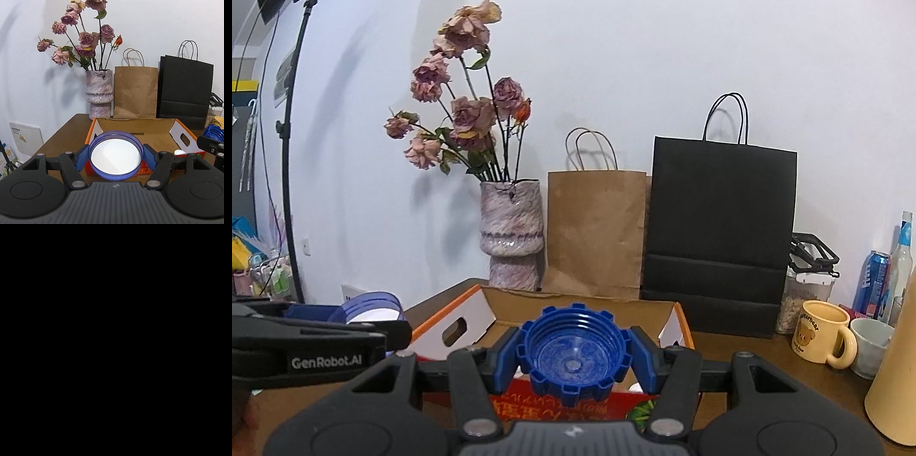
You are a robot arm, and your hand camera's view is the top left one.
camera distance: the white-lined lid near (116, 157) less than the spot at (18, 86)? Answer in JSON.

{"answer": true}

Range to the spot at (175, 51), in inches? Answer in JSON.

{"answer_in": 21.3}

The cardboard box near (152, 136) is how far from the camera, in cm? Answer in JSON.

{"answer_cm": 48.7}

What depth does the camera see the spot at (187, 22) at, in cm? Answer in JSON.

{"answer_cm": 46.8}

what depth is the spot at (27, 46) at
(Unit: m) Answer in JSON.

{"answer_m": 0.662}

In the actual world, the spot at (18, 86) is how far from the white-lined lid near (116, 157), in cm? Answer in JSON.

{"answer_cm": 98.6}

